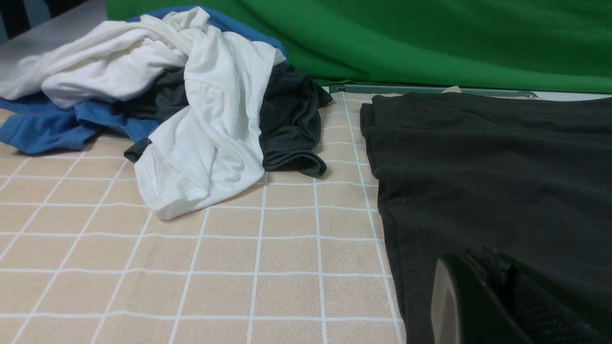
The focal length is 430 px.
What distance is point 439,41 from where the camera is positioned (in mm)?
633

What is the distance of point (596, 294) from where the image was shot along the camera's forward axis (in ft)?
0.97

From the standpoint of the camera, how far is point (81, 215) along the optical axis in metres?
0.36

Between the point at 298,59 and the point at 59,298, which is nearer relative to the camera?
the point at 59,298

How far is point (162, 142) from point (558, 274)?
0.35 m

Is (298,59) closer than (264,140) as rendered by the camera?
No

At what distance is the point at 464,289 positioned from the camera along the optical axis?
96mm

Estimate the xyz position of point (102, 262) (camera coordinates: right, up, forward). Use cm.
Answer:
(-15.2, -6.3, 32.0)

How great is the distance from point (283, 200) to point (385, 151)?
13.5 centimetres

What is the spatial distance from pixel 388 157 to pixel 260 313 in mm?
230

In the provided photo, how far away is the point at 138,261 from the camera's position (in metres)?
0.32

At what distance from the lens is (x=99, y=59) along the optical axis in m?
0.48

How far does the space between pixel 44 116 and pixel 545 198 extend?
1.664 feet

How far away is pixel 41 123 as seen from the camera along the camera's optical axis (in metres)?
0.45

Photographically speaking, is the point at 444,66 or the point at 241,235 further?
the point at 444,66

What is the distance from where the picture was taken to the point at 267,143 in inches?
17.76

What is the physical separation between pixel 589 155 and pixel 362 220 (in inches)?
10.68

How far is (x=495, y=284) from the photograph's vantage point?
101 millimetres

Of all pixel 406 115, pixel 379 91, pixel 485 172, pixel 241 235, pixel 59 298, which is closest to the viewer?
pixel 59 298

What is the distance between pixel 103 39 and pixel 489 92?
51.4 centimetres

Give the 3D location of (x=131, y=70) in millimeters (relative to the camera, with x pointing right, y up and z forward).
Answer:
(-193, 117, 477)

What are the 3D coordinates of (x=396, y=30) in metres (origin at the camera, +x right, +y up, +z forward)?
(0.128, 0.212, 0.624)

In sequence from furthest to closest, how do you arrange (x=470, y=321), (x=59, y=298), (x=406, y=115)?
(x=406, y=115) > (x=59, y=298) > (x=470, y=321)
